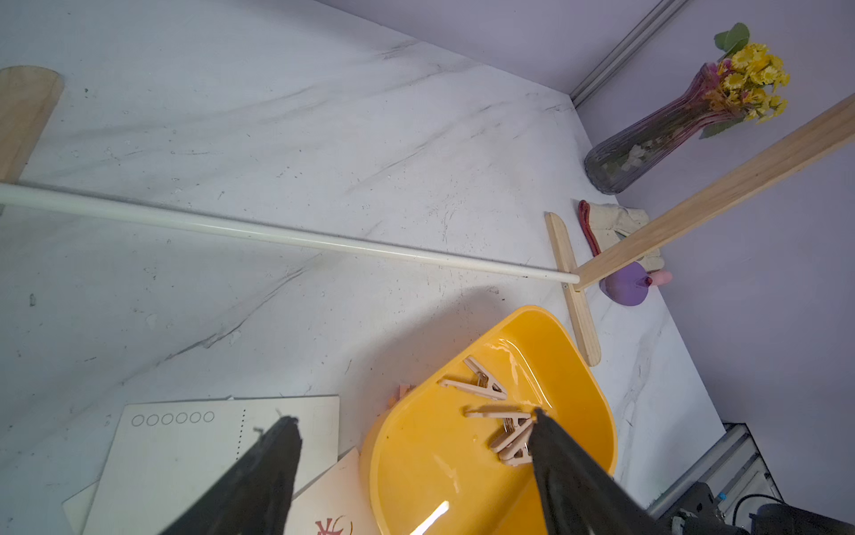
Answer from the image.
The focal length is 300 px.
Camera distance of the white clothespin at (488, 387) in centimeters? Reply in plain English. Looks like 30.9cm.
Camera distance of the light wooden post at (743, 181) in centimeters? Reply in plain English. Looks like 28.2cm.
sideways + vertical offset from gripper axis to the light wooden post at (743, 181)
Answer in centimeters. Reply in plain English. Go 30.6cm to the right and 2.6cm up.
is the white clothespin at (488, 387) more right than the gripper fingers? Yes
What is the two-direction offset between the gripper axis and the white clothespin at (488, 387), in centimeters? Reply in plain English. You'd move 6.9cm to the right and 15.8cm down.
